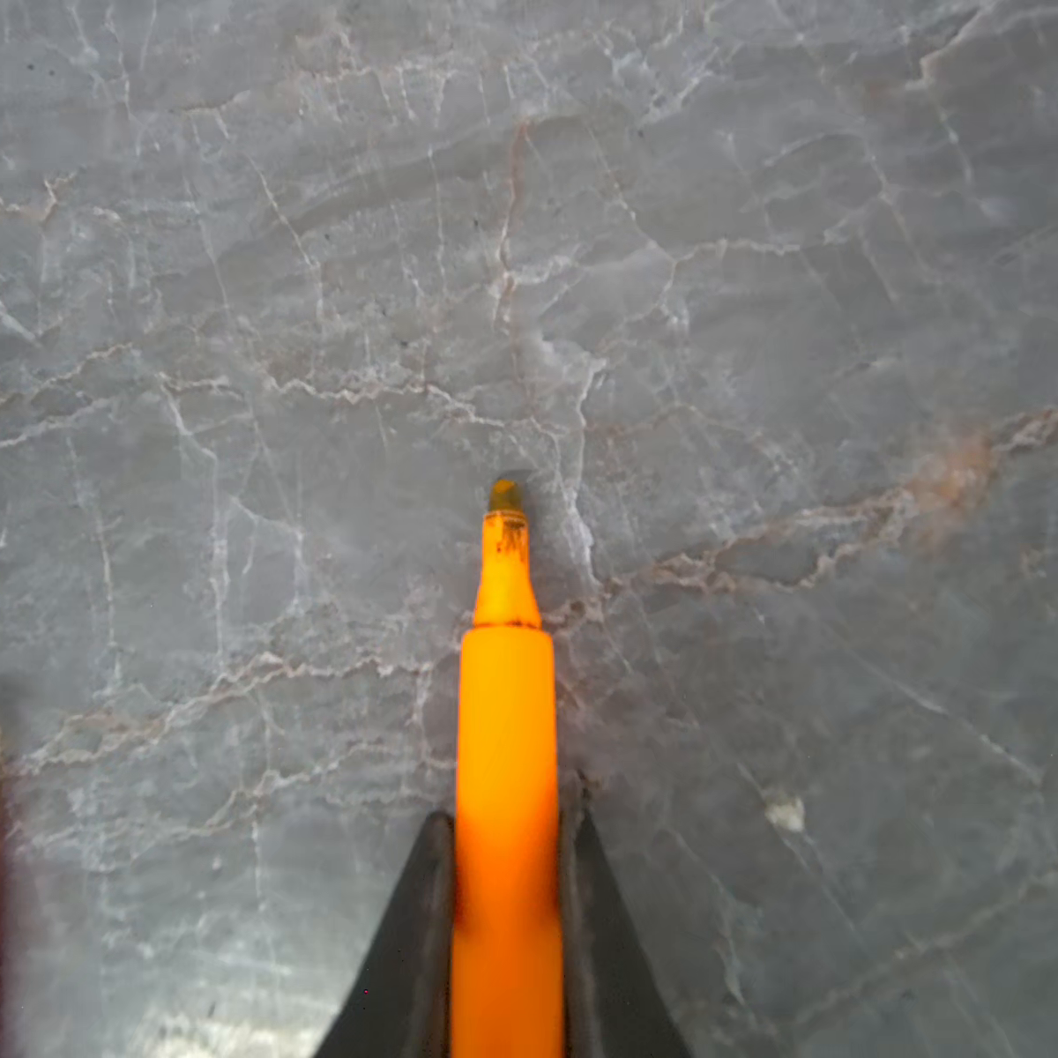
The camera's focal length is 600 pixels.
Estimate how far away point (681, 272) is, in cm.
11.3
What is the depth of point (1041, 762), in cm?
9.1
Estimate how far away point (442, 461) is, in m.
0.113
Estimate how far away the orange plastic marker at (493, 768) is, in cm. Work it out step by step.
Physical size ≈ 1.4 cm
Edges: (457, 768), (555, 768)
Size in pixels = 555 − 457 = 98 px
Depth = focal length × physical size ÷ size in pixels = 600 × 1.4 ÷ 98 = 8.6 cm
